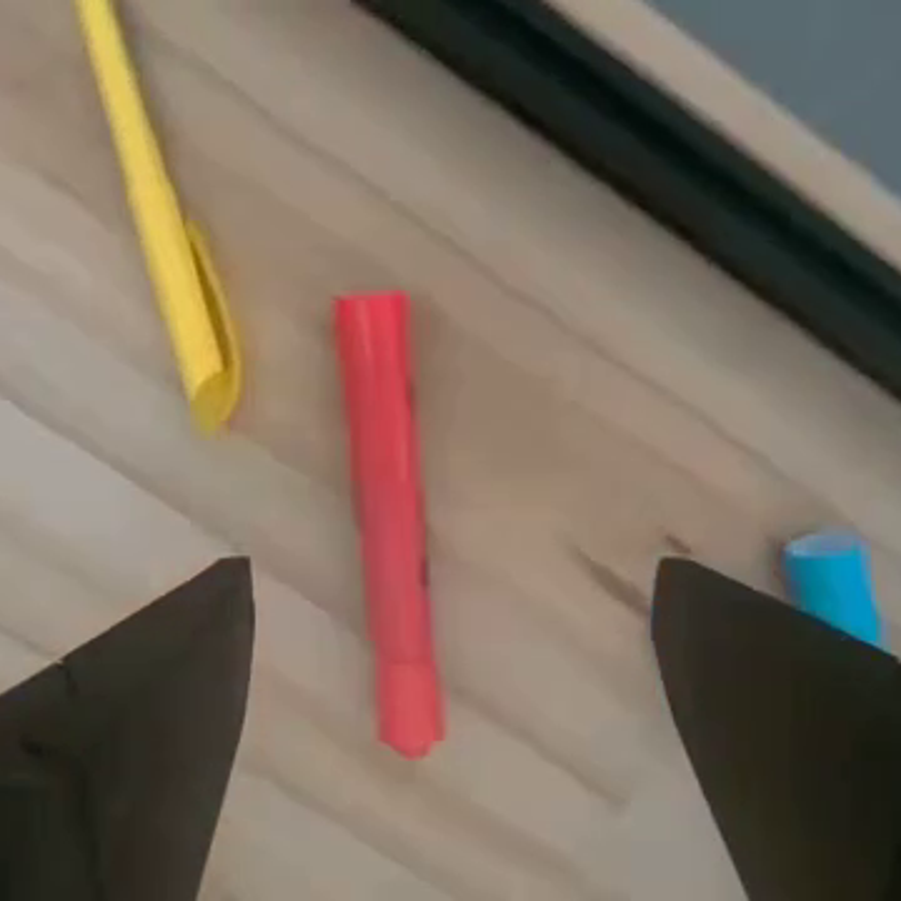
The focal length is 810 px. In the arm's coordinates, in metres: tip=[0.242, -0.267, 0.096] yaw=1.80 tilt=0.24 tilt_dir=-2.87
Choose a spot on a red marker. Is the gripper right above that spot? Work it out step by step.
Red marker: pixel (386, 589)
Spot straight below the gripper: (427, 484)
Offset right in the image ≈ -0.010 m
Offset up in the image ≈ -0.026 m
Image right, in the arm's axes = (cos(yaw), sin(yaw)) = (cos(1.80), sin(1.80)) = (-0.227, 0.974)
Image up, in the arm's axes = (-sin(yaw), cos(yaw)) = (-0.974, -0.227)
Move = offset right × image right + offset up × image up = -0.010 × (-0.227, 0.974) + (-0.026) × (-0.974, -0.227) = (0.028, -0.004) m
Target = tip + move = (0.242, -0.267) + (0.028, -0.004) = (0.270, -0.271) m
Length of the move = √(0.028² + (-0.004)²) = 0.028 m
Lined up (within 0.02 m)? 0.028 ≥ 0.02, so no
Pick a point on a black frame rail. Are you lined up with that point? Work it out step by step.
Black frame rail: pixel (792, 251)
Spot straight below the gripper: (427, 484)
Offset right in the image ≈ 0.088 m
Offset up in the image ≈ 0.059 m
Image right, in the arm's axes = (cos(yaw), sin(yaw)) = (cos(1.80), sin(1.80)) = (-0.227, 0.974)
Image up, in the arm's axes = (-sin(yaw), cos(yaw)) = (-0.974, -0.227)
Move = offset right × image right + offset up × image up = 0.088 × (-0.227, 0.974) + 0.059 × (-0.974, -0.227) = (-0.077, 0.072) m
Target = tip + move = (0.242, -0.267) + (-0.077, 0.072) = (0.165, -0.195) m
Length of the move = √((-0.077)² + 0.072²) = 0.105 m
Lined up (within 0.02 m)? 0.105 ≥ 0.02, so no
